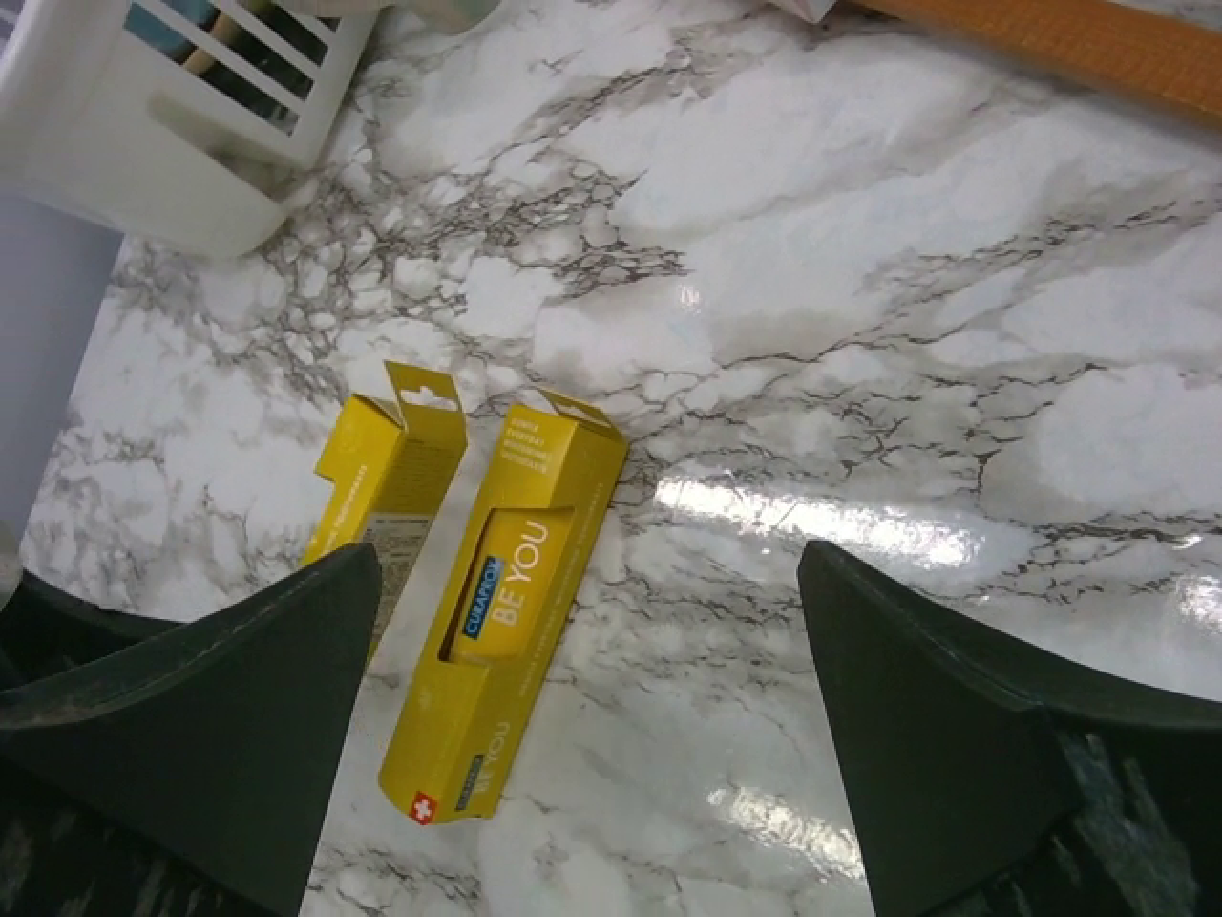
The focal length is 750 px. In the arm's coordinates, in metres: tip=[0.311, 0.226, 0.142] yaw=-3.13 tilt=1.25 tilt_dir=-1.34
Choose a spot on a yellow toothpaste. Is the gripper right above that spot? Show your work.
Yellow toothpaste: at (524, 539)
Spot straight below the gripper: (801, 618)
Offset right in the picture ≈ -0.100 m
Offset up in the picture ≈ 0.035 m
Picture right, in the arm's axes = (cos(yaw), sin(yaw)) = (cos(-3.13), sin(-3.13)) = (-1.000, -0.012)
Picture up, in the arm's axes = (-sin(yaw), cos(yaw)) = (0.012, -1.000)
Move = offset right × picture right + offset up × picture up = -0.100 × (-1.000, -0.012) + 0.035 × (0.012, -1.000) = (0.100, -0.034) m
New position = tip + move = (0.311, 0.226) + (0.100, -0.034) = (0.411, 0.192) m
Distance to move = √(0.100² + (-0.034)²) = 0.106 m
Lined up (within 0.02 m)? 0.106 ≥ 0.02, so no
